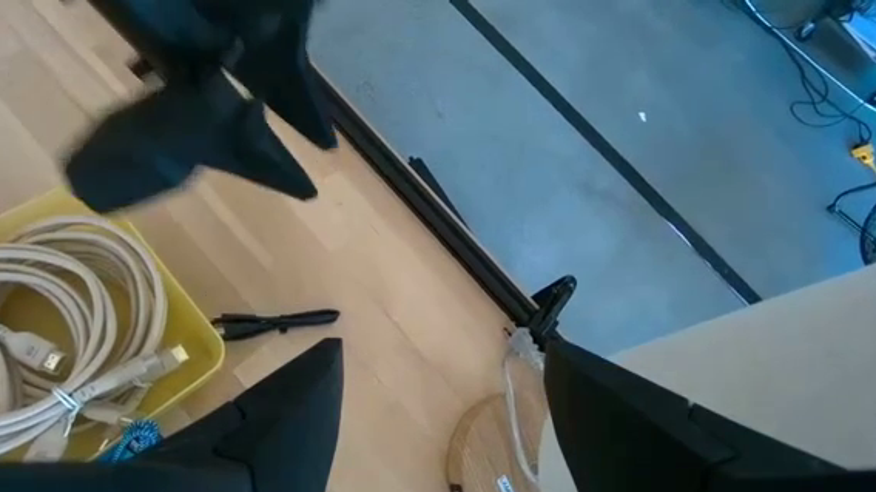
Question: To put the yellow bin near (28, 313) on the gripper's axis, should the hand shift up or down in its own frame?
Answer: The gripper should go down.

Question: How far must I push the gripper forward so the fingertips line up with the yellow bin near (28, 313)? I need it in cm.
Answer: 26.6 cm along the approach axis.

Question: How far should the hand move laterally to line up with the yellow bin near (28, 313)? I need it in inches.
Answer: About 12.2 in to the left.

